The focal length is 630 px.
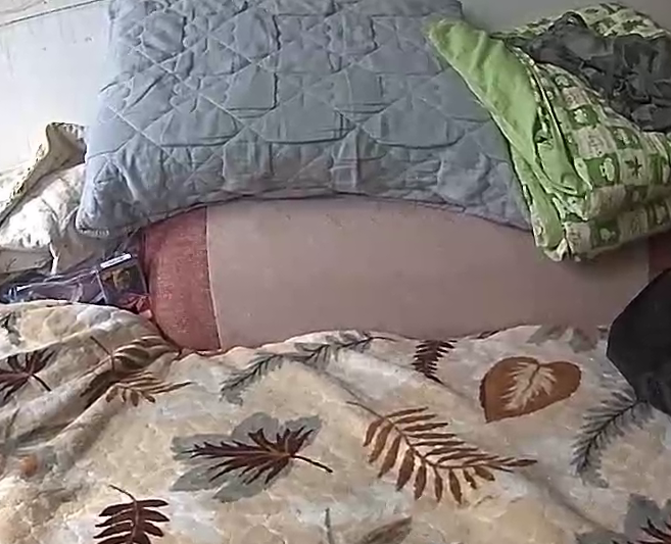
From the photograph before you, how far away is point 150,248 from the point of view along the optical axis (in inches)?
32.93

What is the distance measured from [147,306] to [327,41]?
0.46m

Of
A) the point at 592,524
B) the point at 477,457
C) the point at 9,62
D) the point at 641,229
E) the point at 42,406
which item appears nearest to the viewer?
the point at 592,524

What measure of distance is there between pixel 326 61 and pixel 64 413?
0.57 metres

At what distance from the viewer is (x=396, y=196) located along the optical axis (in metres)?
0.82

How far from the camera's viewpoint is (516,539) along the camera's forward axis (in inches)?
18.23

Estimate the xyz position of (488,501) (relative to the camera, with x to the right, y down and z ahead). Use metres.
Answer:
(0.138, 0.186, 0.498)

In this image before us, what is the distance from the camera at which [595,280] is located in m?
0.82

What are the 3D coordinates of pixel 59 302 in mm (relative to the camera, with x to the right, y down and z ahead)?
(-379, 37, 808)

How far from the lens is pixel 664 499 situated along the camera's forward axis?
19.54 inches

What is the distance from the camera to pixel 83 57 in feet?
3.23

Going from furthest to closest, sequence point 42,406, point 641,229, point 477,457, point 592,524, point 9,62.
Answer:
1. point 9,62
2. point 641,229
3. point 42,406
4. point 477,457
5. point 592,524

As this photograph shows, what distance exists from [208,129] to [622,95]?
558 millimetres

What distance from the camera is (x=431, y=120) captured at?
0.79 m

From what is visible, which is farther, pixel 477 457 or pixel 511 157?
pixel 511 157

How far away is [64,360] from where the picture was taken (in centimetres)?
71.5

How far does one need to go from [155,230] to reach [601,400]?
60.9 centimetres

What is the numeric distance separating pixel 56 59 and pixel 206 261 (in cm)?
50.5

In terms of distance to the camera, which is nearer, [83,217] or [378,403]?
[378,403]

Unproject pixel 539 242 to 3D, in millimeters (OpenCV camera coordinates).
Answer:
(264, -45, 778)

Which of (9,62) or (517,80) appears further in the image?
(9,62)

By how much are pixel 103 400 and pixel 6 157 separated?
624 millimetres

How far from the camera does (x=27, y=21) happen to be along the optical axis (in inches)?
37.52
